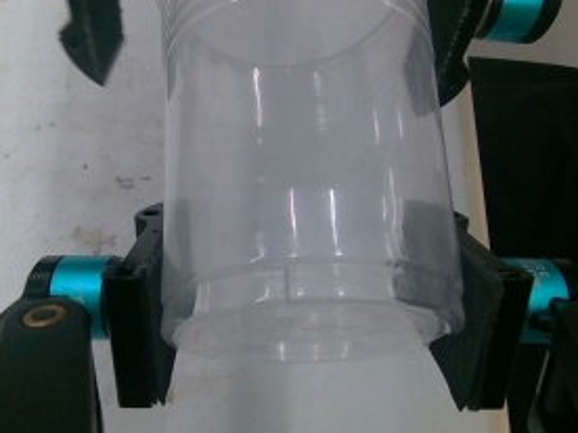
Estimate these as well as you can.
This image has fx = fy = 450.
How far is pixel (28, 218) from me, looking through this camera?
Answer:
200 millimeters.
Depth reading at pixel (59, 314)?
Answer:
68 millimeters.
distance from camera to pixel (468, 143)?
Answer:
230 millimeters.
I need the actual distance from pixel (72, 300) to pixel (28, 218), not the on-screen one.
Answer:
152 millimeters.
